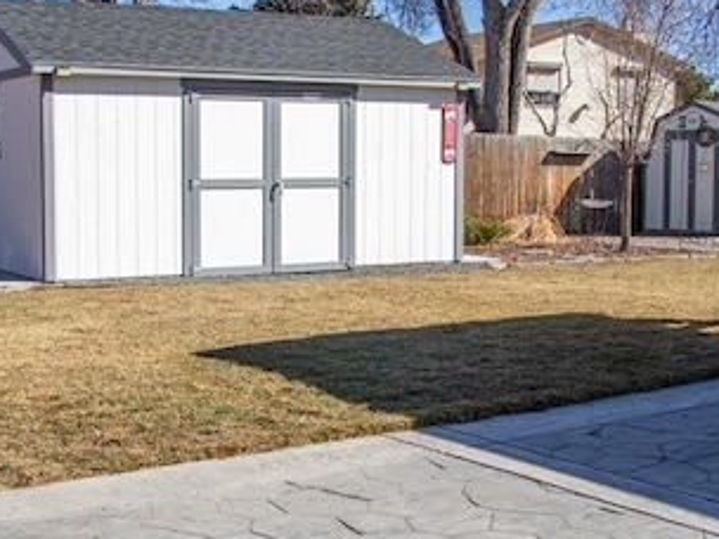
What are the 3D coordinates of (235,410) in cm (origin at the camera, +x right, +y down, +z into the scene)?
(-68, 77, 660)

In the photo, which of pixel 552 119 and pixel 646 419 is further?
pixel 552 119

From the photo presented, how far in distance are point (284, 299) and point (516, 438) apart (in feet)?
20.5

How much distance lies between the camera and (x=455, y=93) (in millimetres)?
15719

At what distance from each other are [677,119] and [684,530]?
20006 mm

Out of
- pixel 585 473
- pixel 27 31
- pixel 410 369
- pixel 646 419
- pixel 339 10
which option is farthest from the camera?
pixel 339 10

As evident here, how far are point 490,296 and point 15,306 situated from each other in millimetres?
4760

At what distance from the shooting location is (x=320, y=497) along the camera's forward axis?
5.02 metres

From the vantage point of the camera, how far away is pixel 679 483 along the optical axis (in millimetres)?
5205

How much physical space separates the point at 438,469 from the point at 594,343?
377 cm

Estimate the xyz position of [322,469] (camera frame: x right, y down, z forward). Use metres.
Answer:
(-0.17, 0.91, 5.48)

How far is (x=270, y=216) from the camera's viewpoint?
14.4 m

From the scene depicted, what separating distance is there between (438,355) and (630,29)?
42.2ft

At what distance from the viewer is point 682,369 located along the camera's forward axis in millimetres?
7790

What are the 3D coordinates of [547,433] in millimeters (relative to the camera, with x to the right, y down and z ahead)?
(955, 836, 6137)

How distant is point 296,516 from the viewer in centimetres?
474

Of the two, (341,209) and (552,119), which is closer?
(341,209)

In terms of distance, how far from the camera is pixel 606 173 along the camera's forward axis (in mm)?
23534

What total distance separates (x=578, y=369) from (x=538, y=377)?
397mm

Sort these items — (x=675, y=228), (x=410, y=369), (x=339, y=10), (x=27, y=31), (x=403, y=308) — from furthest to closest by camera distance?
1. (x=339, y=10)
2. (x=675, y=228)
3. (x=27, y=31)
4. (x=403, y=308)
5. (x=410, y=369)

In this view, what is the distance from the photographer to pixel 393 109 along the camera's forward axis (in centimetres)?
1527

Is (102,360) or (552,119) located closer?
(102,360)

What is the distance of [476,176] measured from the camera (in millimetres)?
21492
